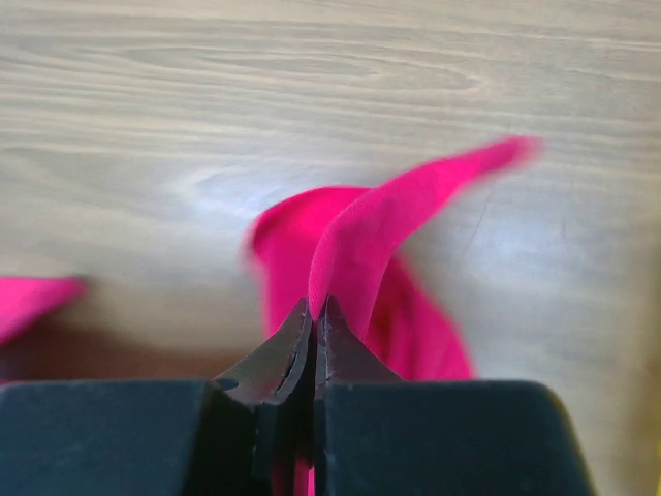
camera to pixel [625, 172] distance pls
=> 9.8 inches
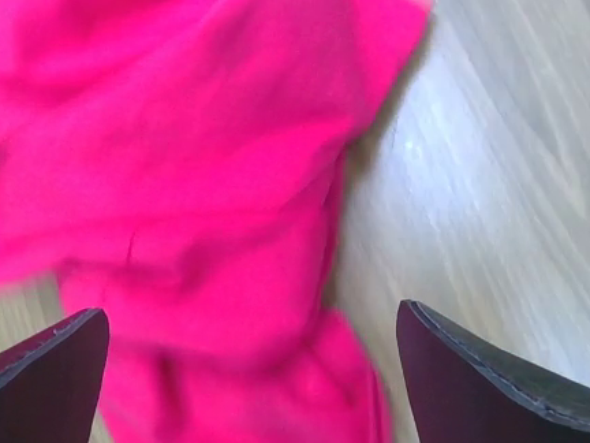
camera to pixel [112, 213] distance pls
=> 9.5 inches
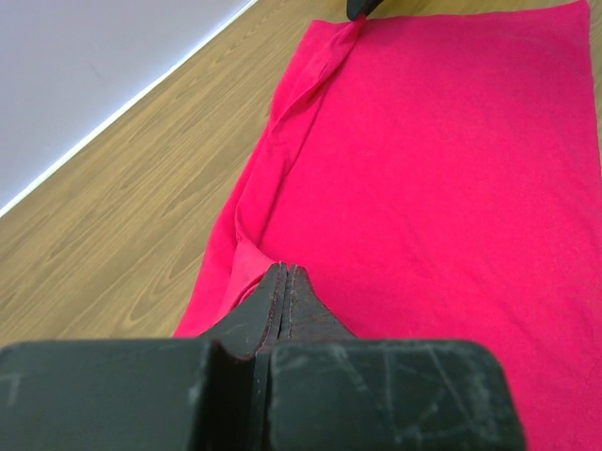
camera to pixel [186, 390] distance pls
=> 1.3 inches
